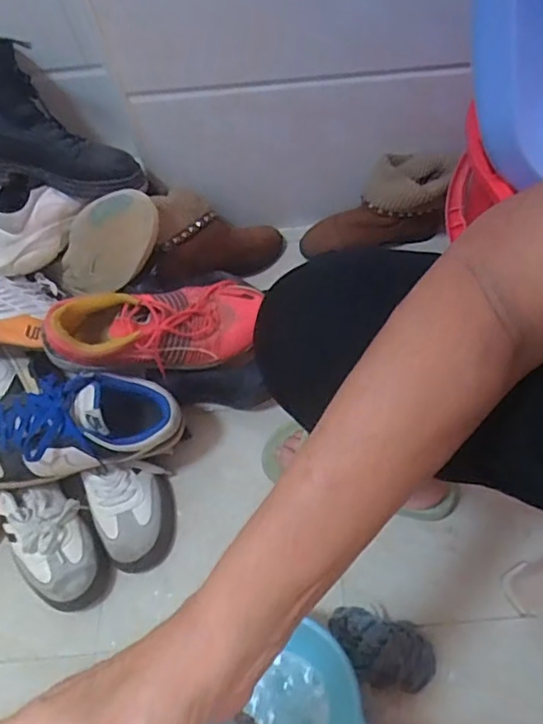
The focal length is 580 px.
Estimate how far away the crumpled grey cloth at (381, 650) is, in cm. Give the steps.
Edges: (327, 628), (436, 659)
Physical size across the line of sight ≈ 12.9 cm
Apparent size = √((436 - 327)² + (659 - 628)²) = 113 px
Distance from the camera = focal length × physical size / apparent size = 580 × 12.9 / 113 = 66.2 cm
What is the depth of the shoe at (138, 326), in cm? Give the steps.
Edges: (43, 344), (257, 319)
Physical size across the line of sight ≈ 27.8 cm
Apparent size = √((257 - 43)² + (344 - 319)²) = 215 px
Distance from the camera = focal length × physical size / apparent size = 580 × 27.8 / 215 = 75.0 cm
